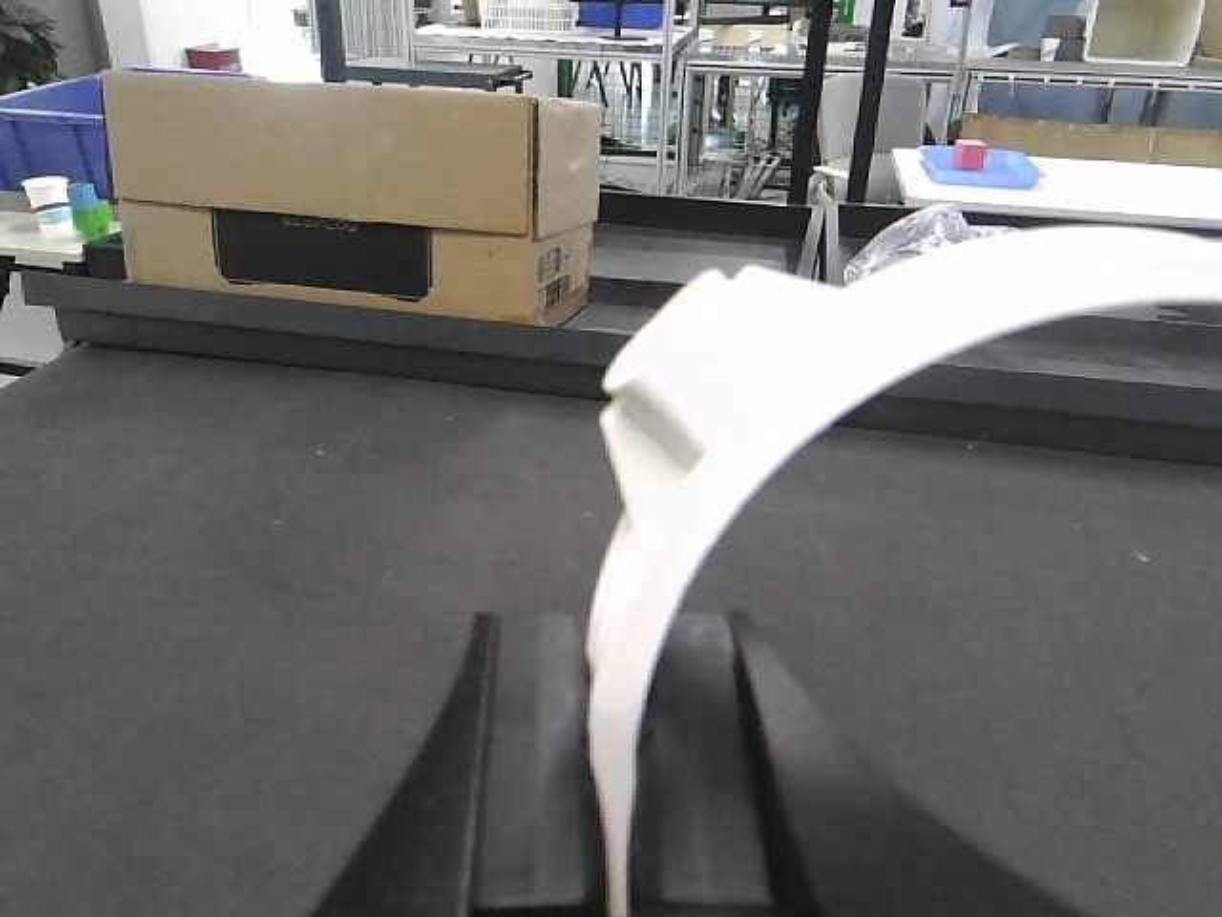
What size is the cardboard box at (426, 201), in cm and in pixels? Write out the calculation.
Physical size ≈ 50.0 cm
Opposite edges: (115, 178), (595, 214)
Size in pixels = √((595 − 115)² + (214 − 178)²) = 481 px
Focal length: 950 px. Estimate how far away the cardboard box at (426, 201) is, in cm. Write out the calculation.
Depth = focal length × physical size ÷ size in pixels = 950 × 50.0 ÷ 481 = 98.8 cm
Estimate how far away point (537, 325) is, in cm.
93.4
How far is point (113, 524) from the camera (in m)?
0.754
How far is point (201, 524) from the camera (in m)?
0.755
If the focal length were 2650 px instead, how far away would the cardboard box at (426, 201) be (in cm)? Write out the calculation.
Depth = focal length × physical size ÷ size in pixels = 2650 × 50.0 ÷ 481 = 275.5 cm
